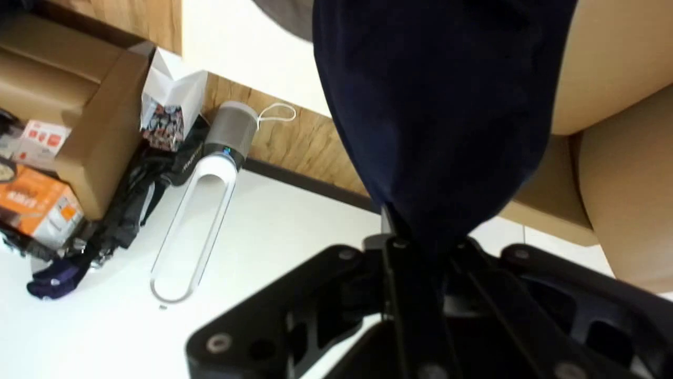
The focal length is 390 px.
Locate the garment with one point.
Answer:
(441,106)

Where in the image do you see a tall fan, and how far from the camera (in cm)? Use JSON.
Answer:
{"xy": [229, 131], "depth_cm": 198.6}

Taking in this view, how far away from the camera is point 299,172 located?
7.876 feet

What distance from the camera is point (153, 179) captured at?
193.8cm

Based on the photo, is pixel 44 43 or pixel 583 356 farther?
pixel 44 43

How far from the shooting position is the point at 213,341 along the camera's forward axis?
85mm

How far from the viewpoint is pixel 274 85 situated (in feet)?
3.840

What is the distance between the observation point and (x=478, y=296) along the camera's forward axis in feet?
0.322

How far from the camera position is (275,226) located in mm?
2154

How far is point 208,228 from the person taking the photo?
1862 mm

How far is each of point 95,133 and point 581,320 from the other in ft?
5.997

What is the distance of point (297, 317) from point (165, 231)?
2.013 meters

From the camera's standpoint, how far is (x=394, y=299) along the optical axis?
0.306 feet

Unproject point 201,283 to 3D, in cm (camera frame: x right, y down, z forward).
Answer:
(-67.3, 45.8, 188.9)

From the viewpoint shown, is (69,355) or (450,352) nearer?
(450,352)

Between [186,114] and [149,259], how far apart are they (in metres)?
0.729

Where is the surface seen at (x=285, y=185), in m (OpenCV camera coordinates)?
(-0.315, -0.028, 2.278)

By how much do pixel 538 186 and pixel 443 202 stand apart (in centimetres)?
111.8

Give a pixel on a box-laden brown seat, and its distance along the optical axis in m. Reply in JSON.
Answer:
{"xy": [104, 152], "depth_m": 1.646}

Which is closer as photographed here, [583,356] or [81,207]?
[583,356]
